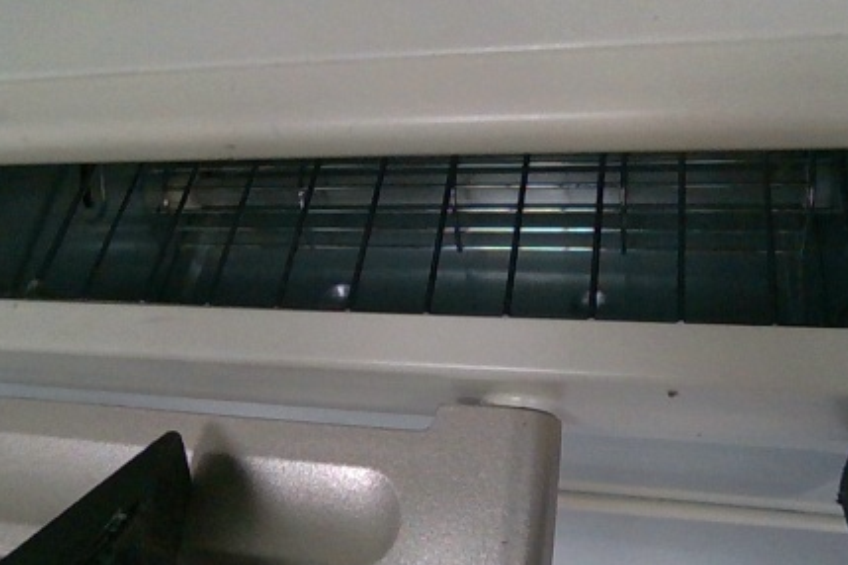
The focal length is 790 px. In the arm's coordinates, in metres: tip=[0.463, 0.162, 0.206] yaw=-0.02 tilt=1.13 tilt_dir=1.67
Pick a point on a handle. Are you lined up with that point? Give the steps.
Handle: at (368, 528)
Spot straight below the gripper: (497, 465)
Offset right in the image ~ -0.016 m
Offset up in the image ~ -0.009 m
Image right, in the arm's axes = (cos(yaw), sin(yaw)) = (cos(-0.02), sin(-0.02)) = (1.000, -0.020)
Image up, in the arm's axes = (-sin(yaw), cos(yaw)) = (0.020, 1.000)
Move = offset right * image right + offset up * image up = -0.016 * (1.000, -0.020) + (-0.009) * (0.020, 1.000) = (-0.016, -0.009) m
Target = tip + move = (0.463, 0.162) + (-0.016, -0.009) = (0.447, 0.153) m
Length of the move = sqrt((-0.016)**2 + (-0.009)**2) = 0.018 m
Lined up (within 0.02 m)? 0.018 < 0.02, so yes
